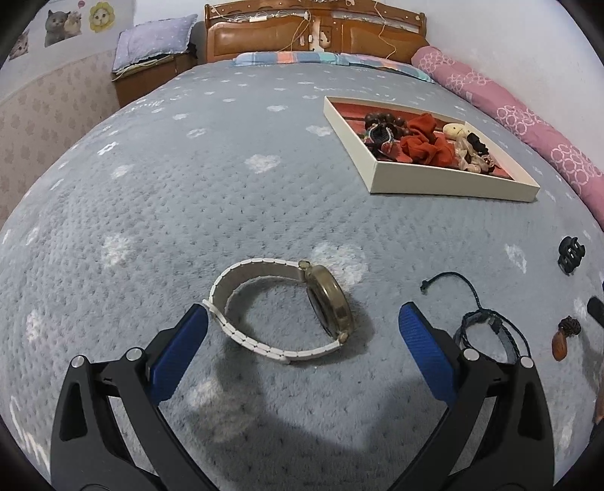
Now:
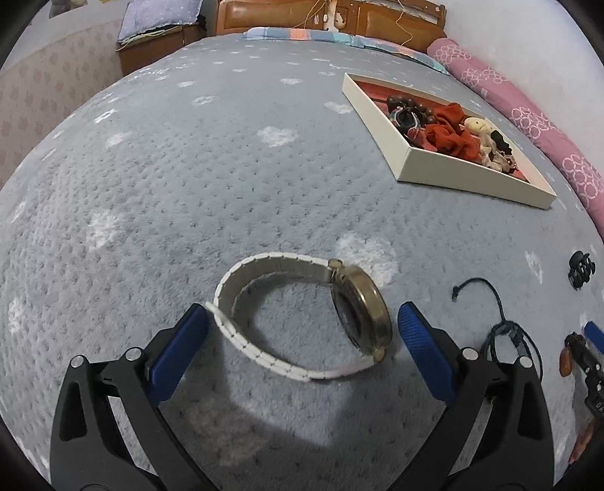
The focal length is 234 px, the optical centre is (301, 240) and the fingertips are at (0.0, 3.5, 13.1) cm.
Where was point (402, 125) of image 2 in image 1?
[376, 141]
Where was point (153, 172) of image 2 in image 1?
[156, 200]
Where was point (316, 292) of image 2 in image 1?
[295, 292]
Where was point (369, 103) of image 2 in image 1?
[344, 124]
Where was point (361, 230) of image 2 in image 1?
[334, 239]
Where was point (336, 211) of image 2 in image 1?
[312, 225]
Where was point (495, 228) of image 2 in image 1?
[471, 226]
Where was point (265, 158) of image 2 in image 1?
[252, 183]
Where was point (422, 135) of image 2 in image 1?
[398, 147]
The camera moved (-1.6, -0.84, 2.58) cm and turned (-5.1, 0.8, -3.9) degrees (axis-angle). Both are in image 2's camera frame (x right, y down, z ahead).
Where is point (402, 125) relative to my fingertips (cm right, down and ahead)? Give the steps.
Same point in image 1: (376, 141)
Lens distortion: too large to triangulate
Estimated depth: about 21.4 cm
Right of the camera: about 10.9 cm
Down from the camera: about -12.4 cm
Offset = (right, down, depth) - fingertips = (10.9, -12.4, 21.4) - (0.0, 3.5, 13.1) = (10.9, -15.9, 8.3) cm
Between the fingers? no
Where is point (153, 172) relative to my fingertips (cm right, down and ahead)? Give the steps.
Same point in image 1: (156, 200)
Lens distortion: too large to triangulate
Estimated depth: about 16.4 cm
Right of the camera: about -12.7 cm
Down from the camera: about -5.8 cm
Offset = (right, down, depth) - fingertips = (-12.7, -5.8, 16.4) - (0.0, 3.5, 13.1) = (-12.7, -9.3, 3.3) cm
Between the fingers? no
